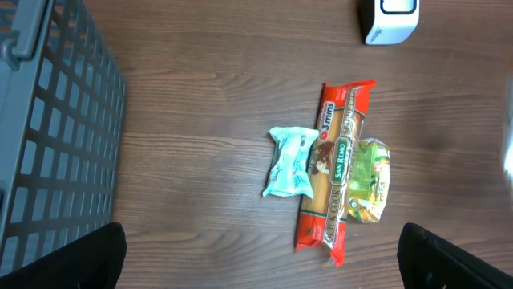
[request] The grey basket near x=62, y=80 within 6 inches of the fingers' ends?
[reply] no
